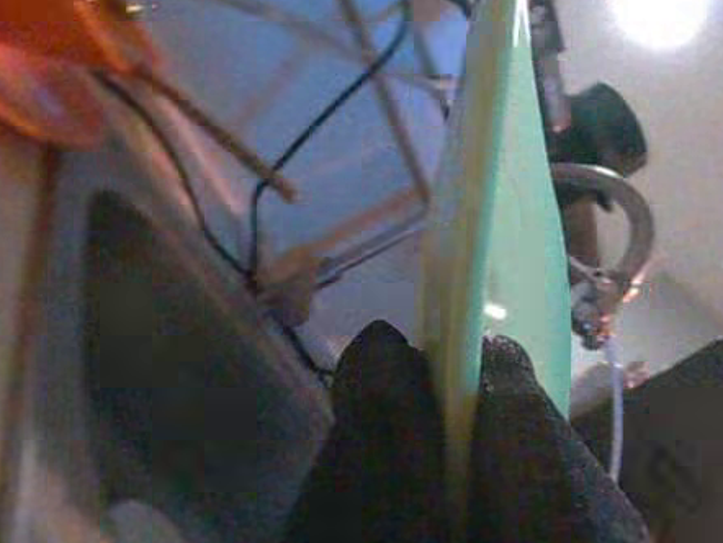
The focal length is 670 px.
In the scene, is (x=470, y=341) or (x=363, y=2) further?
(x=363, y=2)

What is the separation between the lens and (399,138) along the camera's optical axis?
1.967 ft

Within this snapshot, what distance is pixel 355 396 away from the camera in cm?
7.4

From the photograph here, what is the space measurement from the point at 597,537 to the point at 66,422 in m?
0.20

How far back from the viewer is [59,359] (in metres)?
0.23

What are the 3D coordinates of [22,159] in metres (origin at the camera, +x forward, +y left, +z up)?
(0.287, 0.145, 0.047)

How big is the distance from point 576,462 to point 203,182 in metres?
0.52

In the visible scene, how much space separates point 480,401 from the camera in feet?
0.24

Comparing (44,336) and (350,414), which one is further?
(44,336)

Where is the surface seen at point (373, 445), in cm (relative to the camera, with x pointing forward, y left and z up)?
(6.7, -0.1, -1.8)

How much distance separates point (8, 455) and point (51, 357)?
0.06 metres

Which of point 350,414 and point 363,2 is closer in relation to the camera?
point 350,414

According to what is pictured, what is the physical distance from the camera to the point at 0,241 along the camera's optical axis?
23.8cm

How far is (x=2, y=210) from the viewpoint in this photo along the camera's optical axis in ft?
0.82

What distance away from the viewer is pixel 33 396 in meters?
0.21

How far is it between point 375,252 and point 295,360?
0.14 metres

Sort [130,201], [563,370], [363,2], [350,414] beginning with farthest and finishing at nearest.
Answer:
[363,2]
[130,201]
[563,370]
[350,414]

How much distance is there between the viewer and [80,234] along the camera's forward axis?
0.31 metres

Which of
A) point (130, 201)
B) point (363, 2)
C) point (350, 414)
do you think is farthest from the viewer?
point (363, 2)

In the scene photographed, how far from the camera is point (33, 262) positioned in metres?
0.25

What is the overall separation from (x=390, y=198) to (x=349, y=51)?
150 millimetres

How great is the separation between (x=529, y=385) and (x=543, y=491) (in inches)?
0.59

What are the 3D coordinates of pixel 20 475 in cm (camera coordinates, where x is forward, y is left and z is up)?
(18.0, 9.4, -5.6)
